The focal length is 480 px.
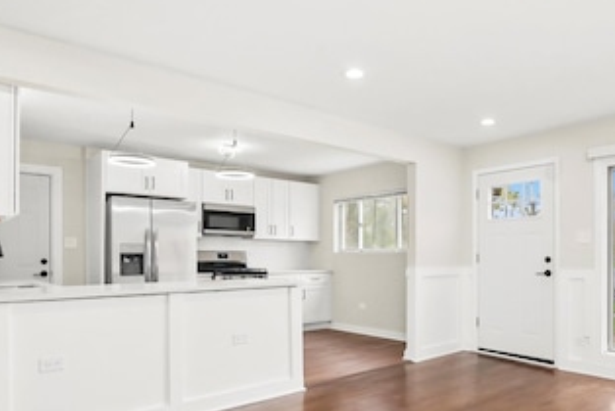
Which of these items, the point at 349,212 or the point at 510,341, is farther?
the point at 349,212

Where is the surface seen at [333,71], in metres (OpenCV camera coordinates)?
(0.22, -0.91, 3.52)

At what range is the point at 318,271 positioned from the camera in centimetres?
758

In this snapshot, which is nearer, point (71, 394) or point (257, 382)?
point (71, 394)

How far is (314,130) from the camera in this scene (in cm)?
438

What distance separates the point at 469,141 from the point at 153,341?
394 cm

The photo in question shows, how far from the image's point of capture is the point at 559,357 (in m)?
4.46

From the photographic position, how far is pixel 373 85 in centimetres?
376

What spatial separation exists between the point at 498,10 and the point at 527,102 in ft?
5.55

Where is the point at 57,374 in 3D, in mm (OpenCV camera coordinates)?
(-1459, 1030, 2963)

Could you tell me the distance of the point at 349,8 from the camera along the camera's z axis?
2664 mm

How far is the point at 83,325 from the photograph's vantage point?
3.09m

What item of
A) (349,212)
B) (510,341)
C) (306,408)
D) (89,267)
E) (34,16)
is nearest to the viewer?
(34,16)

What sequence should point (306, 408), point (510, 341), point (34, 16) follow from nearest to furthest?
1. point (34, 16)
2. point (306, 408)
3. point (510, 341)

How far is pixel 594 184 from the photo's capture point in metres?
4.36

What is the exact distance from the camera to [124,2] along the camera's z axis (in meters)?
2.74

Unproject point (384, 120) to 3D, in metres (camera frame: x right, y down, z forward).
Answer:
(0.77, -0.78, 4.69)

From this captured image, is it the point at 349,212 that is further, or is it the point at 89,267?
the point at 349,212

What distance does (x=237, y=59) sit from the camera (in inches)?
133

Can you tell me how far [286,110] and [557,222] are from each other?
290 centimetres

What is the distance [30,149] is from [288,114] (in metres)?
3.38

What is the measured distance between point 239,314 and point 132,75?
182 cm

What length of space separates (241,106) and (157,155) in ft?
10.4
